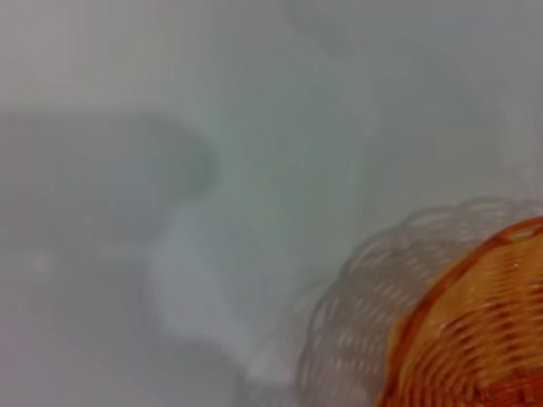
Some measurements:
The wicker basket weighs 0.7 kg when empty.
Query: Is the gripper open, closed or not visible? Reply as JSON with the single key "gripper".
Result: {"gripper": "not visible"}
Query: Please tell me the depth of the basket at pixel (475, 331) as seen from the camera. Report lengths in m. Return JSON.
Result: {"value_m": 0.208}
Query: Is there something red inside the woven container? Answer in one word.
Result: Yes
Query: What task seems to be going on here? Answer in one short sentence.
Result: The task isn't clear, as no gripper or action can be seen, only part of a basket on a plain surface.
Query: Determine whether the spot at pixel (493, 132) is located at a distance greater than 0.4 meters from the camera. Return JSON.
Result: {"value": false}
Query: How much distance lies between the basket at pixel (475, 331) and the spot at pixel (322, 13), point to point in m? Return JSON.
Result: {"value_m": 0.149}
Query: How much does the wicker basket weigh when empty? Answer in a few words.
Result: 0.7 kg
